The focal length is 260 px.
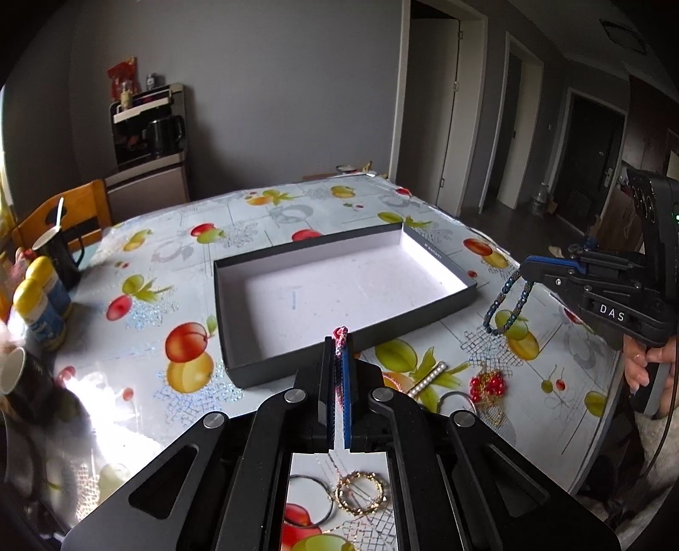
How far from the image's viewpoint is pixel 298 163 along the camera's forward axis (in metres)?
1.417

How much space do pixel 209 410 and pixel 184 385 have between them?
43 mm

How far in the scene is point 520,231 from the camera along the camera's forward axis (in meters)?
2.251

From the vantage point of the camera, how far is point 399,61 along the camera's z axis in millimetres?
1215

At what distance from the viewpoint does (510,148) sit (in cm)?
246.4

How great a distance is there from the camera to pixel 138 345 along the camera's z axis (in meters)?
0.246

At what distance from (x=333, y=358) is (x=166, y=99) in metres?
1.328

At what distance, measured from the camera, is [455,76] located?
165.6 cm

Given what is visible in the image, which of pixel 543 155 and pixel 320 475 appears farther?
pixel 543 155

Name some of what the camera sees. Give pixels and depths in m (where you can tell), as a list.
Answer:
- fruit-print plastic tablecloth (170,237): 0.439 m
- thin black ring (314,497)
- gold twisted hoop (360,493)
- pearl bar hair clip (427,378): 0.238 m
- dark blue beaded bracelet (508,305)

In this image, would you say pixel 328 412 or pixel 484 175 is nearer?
pixel 328 412

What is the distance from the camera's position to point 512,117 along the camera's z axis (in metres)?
2.194

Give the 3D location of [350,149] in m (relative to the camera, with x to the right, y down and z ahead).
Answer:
(0.068, -0.829, 1.510)

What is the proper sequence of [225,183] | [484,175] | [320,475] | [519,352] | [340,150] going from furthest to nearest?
[484,175]
[340,150]
[225,183]
[519,352]
[320,475]

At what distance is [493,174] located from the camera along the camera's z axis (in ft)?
8.666

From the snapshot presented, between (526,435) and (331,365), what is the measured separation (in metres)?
0.242

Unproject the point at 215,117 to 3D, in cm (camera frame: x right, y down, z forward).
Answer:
(-64.1, -84.4, 104.4)

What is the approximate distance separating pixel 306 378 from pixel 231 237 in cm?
40.6
